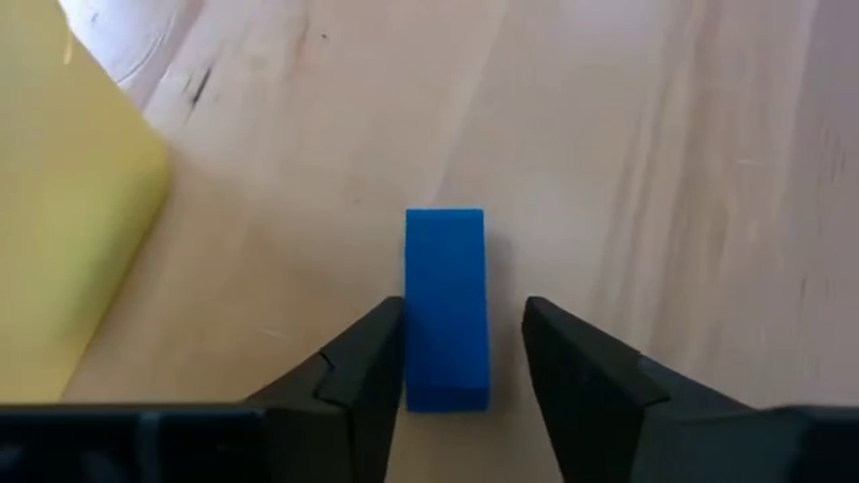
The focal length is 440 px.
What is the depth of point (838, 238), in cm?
10.8
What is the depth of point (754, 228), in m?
0.11
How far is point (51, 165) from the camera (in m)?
0.09
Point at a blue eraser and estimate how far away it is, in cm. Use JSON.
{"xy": [443, 307], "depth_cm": 9.2}
